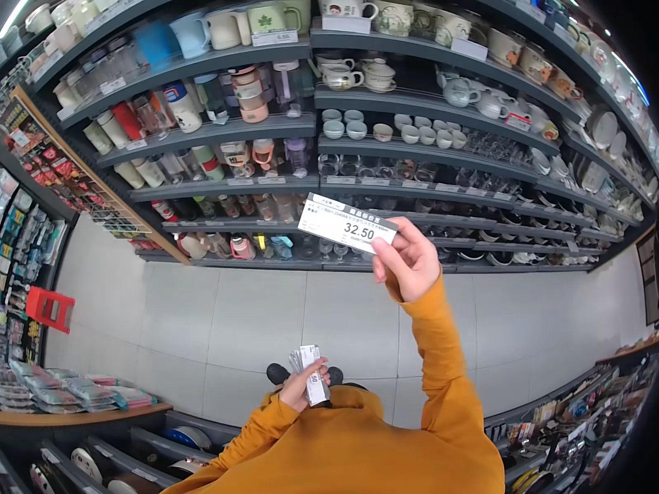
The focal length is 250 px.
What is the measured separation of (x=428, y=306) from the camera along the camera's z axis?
0.262 meters

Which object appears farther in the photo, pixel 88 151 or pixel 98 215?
pixel 98 215

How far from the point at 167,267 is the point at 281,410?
5.542 feet

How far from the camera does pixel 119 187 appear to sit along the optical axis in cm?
82.3

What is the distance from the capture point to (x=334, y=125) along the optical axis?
0.713m

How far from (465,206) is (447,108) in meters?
0.571

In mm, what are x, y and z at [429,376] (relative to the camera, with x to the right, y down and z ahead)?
(172, 209, 355)

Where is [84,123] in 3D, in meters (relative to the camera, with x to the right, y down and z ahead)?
(-0.897, -0.496, 0.522)

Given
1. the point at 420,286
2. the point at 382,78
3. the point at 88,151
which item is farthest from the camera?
the point at 88,151

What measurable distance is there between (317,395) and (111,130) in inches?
41.29

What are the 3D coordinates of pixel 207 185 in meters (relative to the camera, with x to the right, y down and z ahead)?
(-0.486, -0.254, 0.912)

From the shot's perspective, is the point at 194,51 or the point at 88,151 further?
the point at 88,151

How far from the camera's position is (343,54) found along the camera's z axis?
22.28 inches

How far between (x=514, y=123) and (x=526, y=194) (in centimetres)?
53.9

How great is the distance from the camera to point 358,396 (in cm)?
55.5

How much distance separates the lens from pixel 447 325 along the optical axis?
0.907 ft

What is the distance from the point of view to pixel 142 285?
1584 millimetres

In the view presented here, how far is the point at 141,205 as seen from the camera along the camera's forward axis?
1009mm

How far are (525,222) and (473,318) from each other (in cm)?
113.5

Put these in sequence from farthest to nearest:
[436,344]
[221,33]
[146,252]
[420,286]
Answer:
1. [146,252]
2. [221,33]
3. [436,344]
4. [420,286]

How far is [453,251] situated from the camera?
145.3cm

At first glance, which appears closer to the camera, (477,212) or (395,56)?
(395,56)

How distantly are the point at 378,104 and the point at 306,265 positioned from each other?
1098 millimetres
